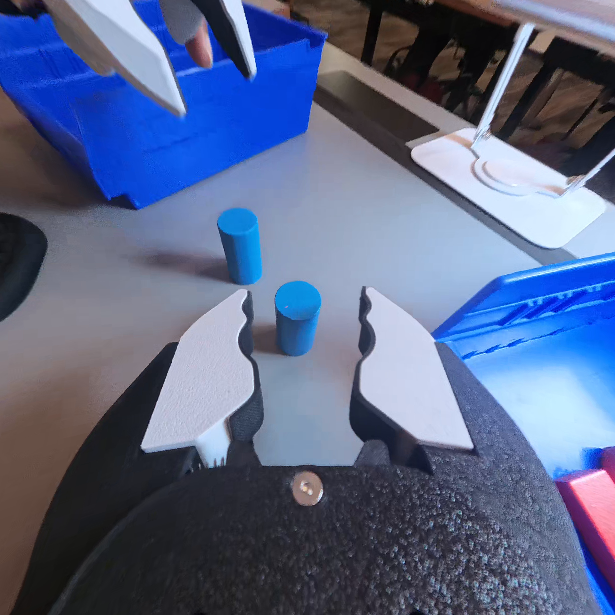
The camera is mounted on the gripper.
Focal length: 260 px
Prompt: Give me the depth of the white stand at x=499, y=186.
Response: 335 mm.

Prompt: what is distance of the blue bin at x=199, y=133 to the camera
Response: 263 mm.

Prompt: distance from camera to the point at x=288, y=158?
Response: 347 mm.

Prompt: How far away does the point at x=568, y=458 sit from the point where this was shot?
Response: 180 mm.

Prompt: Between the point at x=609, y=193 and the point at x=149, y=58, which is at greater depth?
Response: The point at x=609, y=193.

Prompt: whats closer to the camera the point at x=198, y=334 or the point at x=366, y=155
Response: The point at x=198, y=334.

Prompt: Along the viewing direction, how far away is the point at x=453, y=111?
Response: 1901 mm.

